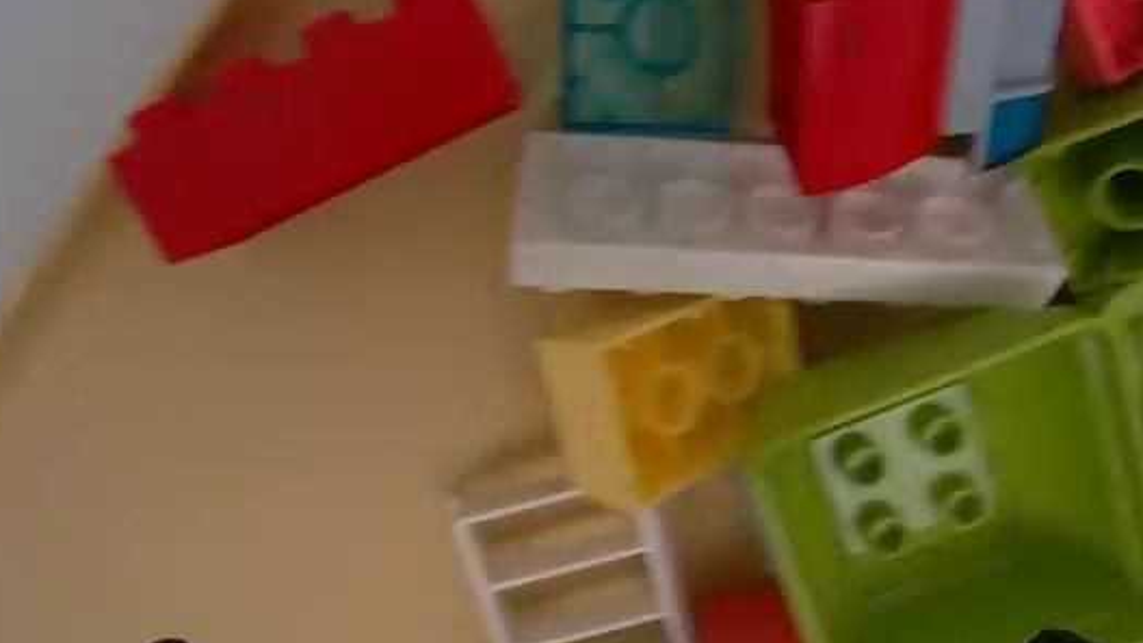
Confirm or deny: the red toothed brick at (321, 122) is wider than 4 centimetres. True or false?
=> false
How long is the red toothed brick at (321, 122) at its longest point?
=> approximately 6.6 centimetres
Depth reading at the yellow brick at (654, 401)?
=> approximately 15.1 centimetres
